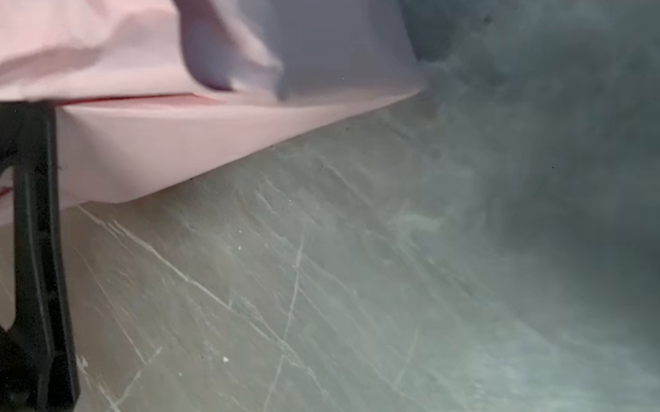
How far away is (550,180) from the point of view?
0.121 meters

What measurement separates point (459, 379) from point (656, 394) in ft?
0.134

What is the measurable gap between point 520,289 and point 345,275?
49 mm

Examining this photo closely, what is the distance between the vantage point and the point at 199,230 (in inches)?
7.80

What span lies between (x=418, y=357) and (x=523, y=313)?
0.106 feet

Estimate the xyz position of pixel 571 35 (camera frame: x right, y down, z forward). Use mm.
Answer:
(48, -33, 112)

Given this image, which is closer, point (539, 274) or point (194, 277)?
point (539, 274)

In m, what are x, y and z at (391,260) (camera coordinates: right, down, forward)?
(0.015, 0.013, 0.149)

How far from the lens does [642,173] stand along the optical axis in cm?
11.2

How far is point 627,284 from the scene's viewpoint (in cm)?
11.8

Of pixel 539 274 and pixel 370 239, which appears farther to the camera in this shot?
pixel 370 239

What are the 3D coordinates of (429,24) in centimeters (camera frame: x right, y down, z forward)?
(2.3, -4.2, 12.8)

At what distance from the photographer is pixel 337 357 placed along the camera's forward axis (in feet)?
0.555

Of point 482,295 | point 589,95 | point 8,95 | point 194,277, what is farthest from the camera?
point 194,277

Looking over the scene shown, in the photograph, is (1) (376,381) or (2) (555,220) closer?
(2) (555,220)

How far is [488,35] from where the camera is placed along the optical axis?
12.1 centimetres

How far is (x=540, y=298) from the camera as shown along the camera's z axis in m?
0.128

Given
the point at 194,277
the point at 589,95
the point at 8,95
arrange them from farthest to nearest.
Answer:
1. the point at 194,277
2. the point at 589,95
3. the point at 8,95

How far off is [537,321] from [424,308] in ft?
0.091

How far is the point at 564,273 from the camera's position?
0.124 m

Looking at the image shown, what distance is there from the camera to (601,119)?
0.371 feet

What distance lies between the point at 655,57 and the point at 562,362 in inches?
2.50

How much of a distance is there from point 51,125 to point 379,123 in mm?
84
